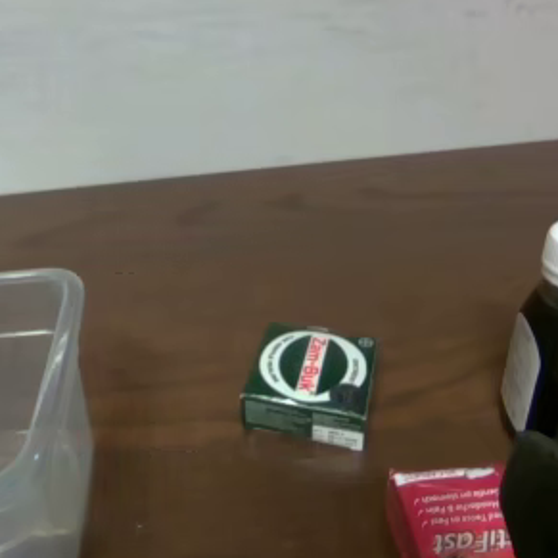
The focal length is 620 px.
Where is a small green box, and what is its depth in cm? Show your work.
Position in the image: (311, 374)
Opposite edges: (252, 372), (369, 395)
Apparent span = √((369 - 252)² + (395 - 372)²) = 119 px
Real span ≈ 6.0 cm
Distance = focal length · real span / apparent span = 620 · 6.0 / 119 = 31.3 cm
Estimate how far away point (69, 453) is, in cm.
25.2
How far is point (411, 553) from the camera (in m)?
0.232
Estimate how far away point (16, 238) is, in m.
0.533
